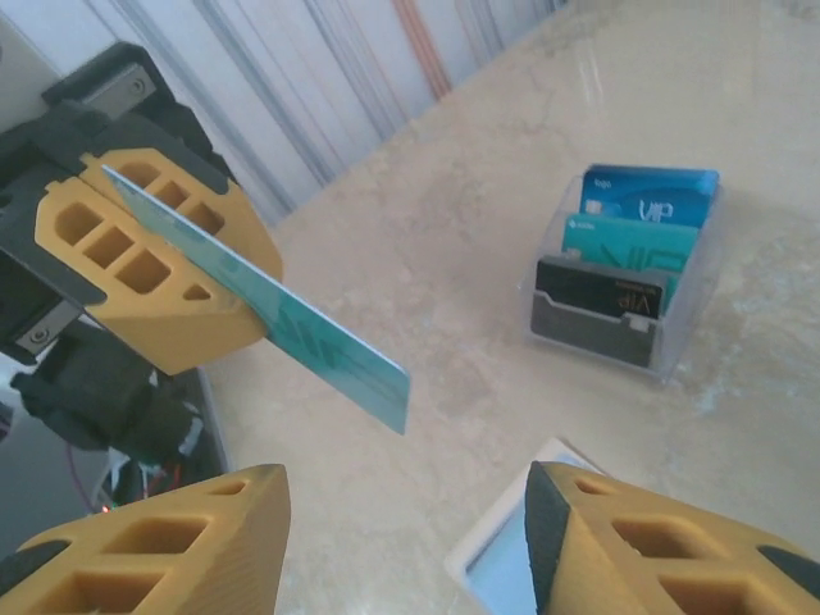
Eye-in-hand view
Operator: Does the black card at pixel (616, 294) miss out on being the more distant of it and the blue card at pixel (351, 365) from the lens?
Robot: no
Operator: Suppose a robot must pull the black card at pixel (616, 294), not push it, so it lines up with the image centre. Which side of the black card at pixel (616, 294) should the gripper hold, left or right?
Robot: left
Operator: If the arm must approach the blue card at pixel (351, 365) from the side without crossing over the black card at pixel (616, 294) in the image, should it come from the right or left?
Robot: left
